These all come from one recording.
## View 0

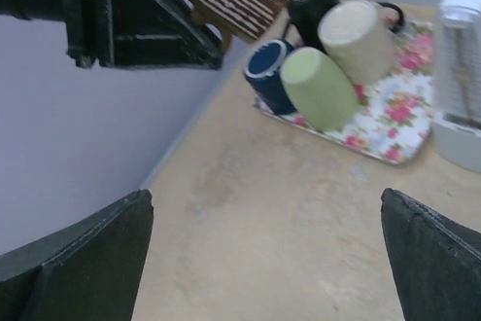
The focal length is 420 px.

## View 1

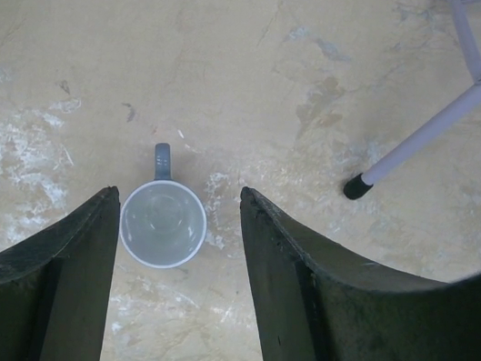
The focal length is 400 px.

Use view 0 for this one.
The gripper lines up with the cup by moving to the right.
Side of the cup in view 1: left.
